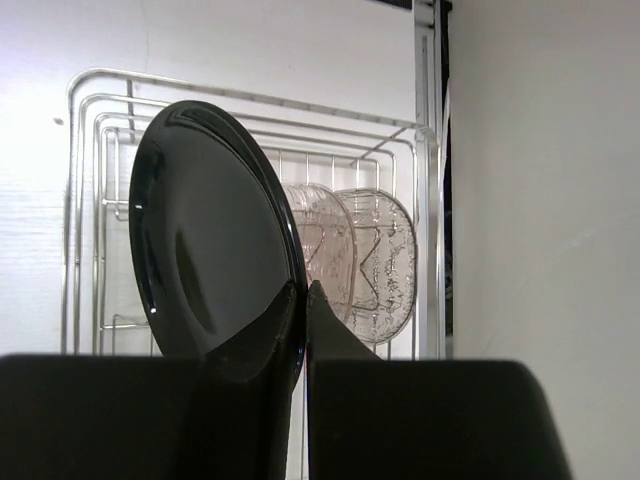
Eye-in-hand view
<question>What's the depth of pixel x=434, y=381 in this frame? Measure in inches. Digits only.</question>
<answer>1.3</answer>
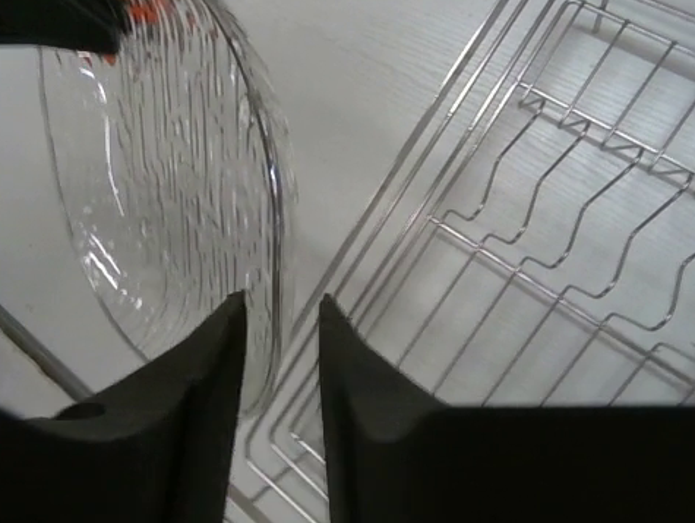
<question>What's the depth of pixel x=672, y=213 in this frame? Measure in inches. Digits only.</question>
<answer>15.0</answer>
